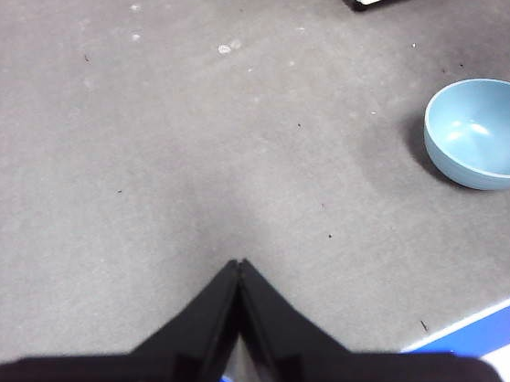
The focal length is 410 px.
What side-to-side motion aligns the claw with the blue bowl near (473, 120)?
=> Roughly 249 millimeters right for the blue bowl.
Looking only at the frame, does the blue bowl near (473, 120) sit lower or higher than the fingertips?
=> The blue bowl near (473, 120) is higher in the frame.
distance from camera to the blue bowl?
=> I'd estimate 444 millimeters.
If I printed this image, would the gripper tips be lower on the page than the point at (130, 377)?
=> No.
